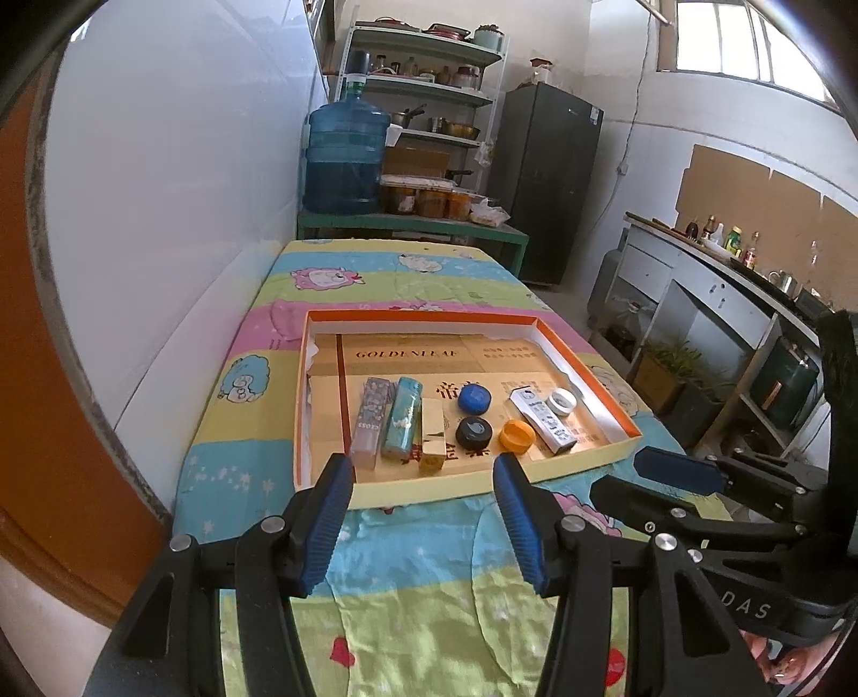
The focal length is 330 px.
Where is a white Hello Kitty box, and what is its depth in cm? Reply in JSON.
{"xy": [542, 419], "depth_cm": 28.8}
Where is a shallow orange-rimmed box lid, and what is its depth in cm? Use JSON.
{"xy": [419, 317], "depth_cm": 38.5}
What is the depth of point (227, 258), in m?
0.315
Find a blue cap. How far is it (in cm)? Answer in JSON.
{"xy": [475, 398], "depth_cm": 29.2}
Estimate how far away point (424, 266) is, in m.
0.624
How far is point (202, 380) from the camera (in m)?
0.257
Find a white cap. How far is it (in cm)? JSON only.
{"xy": [561, 401], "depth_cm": 32.5}
